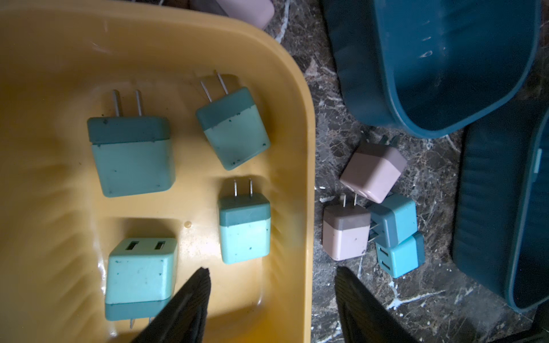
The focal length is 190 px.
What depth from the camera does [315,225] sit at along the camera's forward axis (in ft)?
0.663

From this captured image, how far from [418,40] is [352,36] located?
12.2 centimetres

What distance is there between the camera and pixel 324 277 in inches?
8.51

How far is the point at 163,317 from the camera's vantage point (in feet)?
0.212

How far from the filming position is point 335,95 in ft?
0.611

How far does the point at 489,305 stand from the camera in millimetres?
339

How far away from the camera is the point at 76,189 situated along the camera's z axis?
13.5cm

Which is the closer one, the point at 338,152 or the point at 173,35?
the point at 173,35

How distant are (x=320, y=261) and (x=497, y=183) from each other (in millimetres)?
223

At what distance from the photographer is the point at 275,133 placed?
0.156 metres

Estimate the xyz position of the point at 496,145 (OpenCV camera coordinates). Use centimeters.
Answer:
(25.8, -2.3, 21.9)

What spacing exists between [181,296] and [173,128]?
0.371 ft

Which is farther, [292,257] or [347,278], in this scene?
[292,257]

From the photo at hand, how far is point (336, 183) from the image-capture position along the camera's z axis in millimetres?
203

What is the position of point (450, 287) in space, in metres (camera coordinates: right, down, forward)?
(0.276, 0.172, 0.294)

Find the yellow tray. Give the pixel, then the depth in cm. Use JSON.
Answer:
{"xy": [303, 119], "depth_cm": 11.5}

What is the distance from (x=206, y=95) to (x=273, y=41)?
7.4cm

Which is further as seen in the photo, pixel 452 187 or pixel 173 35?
pixel 452 187
